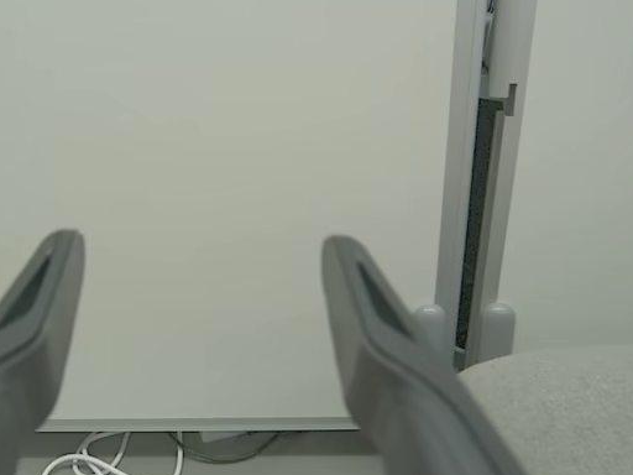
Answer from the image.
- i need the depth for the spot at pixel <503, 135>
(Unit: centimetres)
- The spot at pixel <503, 135> sits about 69.1 cm away.
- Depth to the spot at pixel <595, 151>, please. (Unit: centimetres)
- Roughly 70.8 cm.
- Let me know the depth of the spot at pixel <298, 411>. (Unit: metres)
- Around 0.804 m.
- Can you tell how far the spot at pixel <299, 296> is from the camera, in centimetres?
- It's roughly 74.1 cm from the lens.
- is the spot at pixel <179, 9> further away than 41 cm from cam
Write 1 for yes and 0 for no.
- 1
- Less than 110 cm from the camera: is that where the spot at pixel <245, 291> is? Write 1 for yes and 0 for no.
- 1
